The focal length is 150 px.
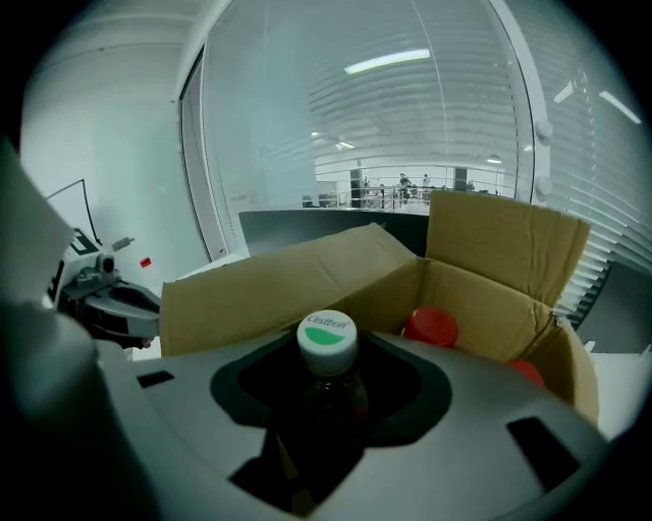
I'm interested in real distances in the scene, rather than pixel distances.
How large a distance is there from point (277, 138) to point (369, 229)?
0.449 meters

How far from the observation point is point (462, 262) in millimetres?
147

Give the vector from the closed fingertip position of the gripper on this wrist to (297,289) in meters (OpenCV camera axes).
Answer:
(-0.021, -0.022, 0.034)

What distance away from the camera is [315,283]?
149mm

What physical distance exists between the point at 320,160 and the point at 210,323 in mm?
426

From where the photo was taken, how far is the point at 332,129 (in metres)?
0.317

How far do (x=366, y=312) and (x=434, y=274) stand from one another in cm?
11.1

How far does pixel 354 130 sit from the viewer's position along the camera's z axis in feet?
0.957

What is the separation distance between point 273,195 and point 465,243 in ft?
1.896

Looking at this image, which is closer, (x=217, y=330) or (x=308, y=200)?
(x=217, y=330)

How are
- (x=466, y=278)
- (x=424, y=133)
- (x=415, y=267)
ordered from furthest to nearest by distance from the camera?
(x=424, y=133) > (x=415, y=267) > (x=466, y=278)

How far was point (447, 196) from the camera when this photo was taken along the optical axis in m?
0.137

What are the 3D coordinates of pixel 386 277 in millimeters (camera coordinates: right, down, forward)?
(67, 24, 167)

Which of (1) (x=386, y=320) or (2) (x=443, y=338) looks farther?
(1) (x=386, y=320)

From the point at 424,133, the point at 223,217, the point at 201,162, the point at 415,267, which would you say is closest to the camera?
the point at 415,267

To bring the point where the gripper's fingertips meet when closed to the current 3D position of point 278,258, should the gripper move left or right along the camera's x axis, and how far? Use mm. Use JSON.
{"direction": "left", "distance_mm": 48}

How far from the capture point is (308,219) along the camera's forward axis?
1.268 feet

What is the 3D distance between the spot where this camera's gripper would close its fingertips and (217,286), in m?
0.104

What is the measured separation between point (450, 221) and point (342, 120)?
335 mm

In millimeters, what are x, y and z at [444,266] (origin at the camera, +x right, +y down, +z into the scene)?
(148, 13, 167)

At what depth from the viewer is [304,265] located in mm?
165

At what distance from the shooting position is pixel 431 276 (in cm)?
18.5

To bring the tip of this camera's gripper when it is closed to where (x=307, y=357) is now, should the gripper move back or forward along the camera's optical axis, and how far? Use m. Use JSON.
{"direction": "back", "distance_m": 0.025}

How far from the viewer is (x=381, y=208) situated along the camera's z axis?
0.332 metres

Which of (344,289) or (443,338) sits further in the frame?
(344,289)

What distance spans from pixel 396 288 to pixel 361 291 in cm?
5.8

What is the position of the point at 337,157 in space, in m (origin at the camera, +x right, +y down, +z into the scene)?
(0.026, -0.248, 0.346)
